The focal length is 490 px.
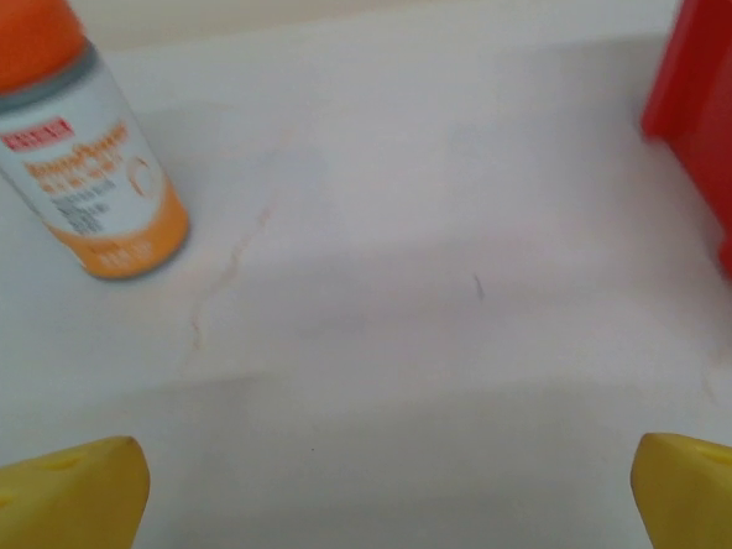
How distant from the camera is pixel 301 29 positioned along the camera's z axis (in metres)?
0.393

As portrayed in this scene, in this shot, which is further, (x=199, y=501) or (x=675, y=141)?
(x=675, y=141)

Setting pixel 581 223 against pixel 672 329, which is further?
pixel 581 223

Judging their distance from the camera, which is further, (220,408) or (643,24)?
(643,24)

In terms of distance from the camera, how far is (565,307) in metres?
0.181

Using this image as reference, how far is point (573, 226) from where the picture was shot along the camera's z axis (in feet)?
0.680

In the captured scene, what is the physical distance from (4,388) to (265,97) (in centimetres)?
22.2

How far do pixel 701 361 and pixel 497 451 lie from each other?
7.7 cm

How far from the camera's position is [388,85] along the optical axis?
311 mm

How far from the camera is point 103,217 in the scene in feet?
0.650

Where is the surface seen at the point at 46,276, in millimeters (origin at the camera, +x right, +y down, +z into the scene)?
(-153, 1, 235)

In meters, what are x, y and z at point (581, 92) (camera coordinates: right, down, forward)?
(0.124, -0.105, 0.276)

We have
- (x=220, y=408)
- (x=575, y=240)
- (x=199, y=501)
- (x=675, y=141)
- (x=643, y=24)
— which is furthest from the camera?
(x=643, y=24)

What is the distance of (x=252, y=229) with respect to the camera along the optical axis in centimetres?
23.6

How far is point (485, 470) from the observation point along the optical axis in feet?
0.481

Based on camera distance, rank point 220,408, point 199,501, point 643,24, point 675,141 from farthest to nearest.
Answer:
point 643,24, point 675,141, point 220,408, point 199,501

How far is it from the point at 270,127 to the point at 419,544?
24.2 cm

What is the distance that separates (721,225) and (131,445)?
22.3 cm

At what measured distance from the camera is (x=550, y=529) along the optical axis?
133 millimetres

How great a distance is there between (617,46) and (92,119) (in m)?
0.305

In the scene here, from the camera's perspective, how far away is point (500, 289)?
7.51 inches

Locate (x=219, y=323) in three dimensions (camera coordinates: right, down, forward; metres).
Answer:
(-0.060, 0.020, 0.200)

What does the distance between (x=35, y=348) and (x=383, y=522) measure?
0.535 feet
